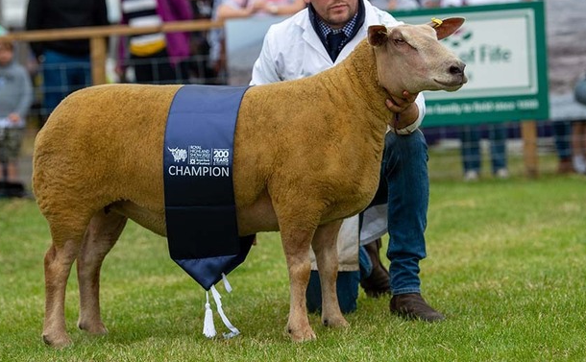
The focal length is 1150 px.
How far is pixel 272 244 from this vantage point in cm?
866

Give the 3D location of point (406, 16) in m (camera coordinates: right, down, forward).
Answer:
(1.07, -1.54, 10.81)

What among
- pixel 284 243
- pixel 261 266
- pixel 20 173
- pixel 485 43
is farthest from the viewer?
pixel 20 173

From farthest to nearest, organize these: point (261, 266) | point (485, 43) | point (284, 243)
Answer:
point (485, 43)
point (261, 266)
point (284, 243)

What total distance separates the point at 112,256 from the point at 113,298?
165 centimetres

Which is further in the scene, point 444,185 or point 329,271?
point 444,185

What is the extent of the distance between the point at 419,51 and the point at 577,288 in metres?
1.87

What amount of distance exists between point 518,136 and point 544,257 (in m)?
5.31

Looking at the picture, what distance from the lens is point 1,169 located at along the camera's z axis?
38.5ft

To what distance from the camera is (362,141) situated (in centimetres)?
512

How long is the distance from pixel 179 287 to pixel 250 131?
2308mm

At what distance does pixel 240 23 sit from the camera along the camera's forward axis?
440 inches

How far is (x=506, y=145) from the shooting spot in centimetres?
1264

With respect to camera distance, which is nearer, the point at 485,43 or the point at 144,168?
the point at 144,168

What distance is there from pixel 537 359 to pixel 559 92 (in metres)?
7.19

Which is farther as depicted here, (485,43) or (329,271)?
(485,43)

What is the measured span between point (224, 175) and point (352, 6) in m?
1.14

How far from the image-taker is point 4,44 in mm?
11499

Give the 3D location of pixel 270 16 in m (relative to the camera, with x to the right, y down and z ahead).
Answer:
(-0.22, -1.59, 11.18)

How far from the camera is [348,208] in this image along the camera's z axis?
5210mm

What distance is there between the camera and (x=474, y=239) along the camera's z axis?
8.37 meters

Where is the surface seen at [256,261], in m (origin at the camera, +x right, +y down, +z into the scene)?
(-0.25, 0.56, 7.99)

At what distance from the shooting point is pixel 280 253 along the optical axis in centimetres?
827
